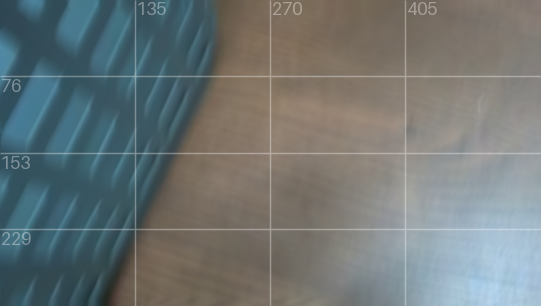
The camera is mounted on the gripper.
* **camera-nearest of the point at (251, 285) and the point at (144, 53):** the point at (144, 53)
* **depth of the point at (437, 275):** 291 millimeters
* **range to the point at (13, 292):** 199 millimeters
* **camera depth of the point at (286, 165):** 326 millimeters
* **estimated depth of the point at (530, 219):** 289 millimeters
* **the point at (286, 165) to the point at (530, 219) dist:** 158 millimeters
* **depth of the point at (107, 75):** 206 millimeters
